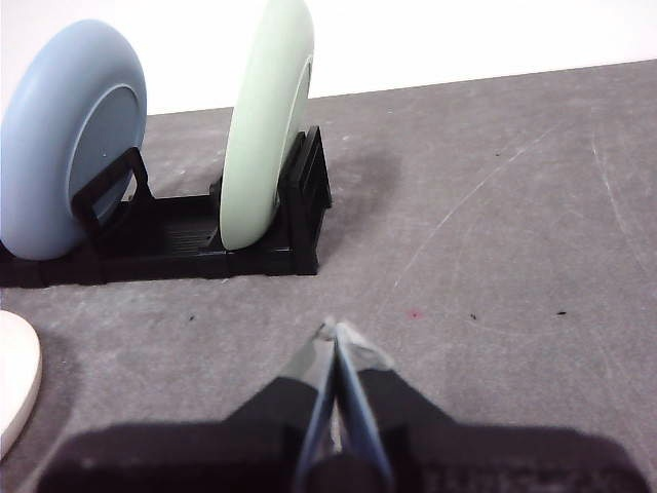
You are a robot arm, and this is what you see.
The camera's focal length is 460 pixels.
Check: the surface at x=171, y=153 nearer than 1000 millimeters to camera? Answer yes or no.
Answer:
yes
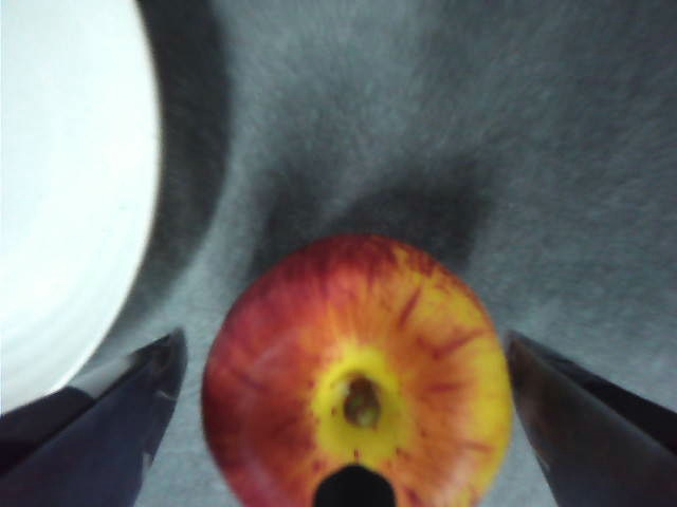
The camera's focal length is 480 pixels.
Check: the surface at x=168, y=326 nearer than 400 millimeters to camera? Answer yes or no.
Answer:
yes
